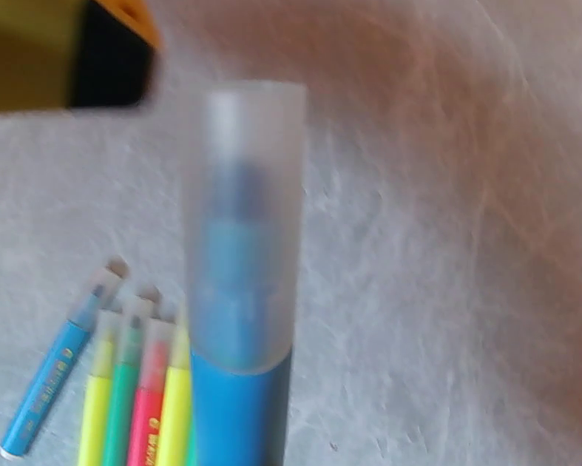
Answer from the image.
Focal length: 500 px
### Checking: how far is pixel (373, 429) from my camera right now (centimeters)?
20.8cm

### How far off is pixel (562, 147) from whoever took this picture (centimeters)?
23.0cm

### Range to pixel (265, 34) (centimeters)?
29.9cm

